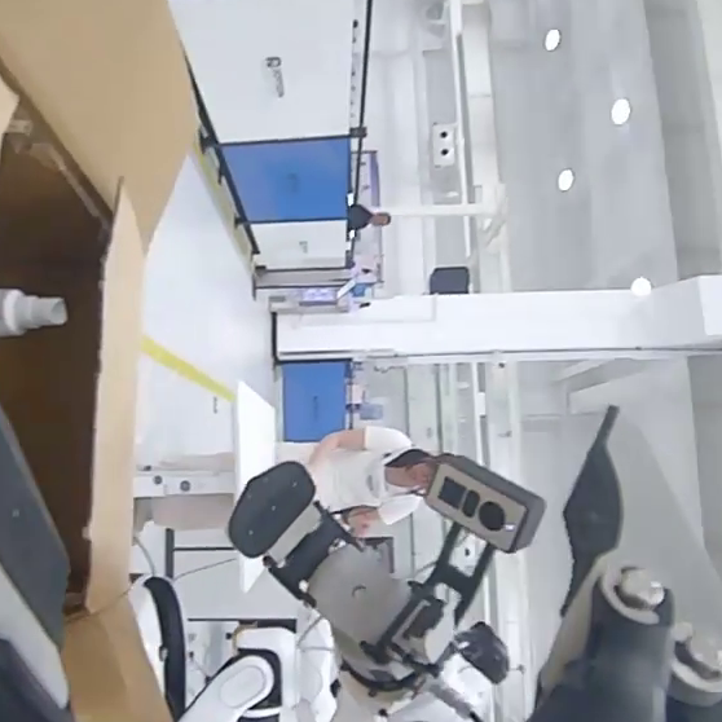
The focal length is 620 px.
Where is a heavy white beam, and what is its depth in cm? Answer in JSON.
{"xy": [700, 312], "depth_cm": 421.7}
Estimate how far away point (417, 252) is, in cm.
635.0
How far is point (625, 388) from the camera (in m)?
5.477
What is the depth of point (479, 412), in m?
6.589
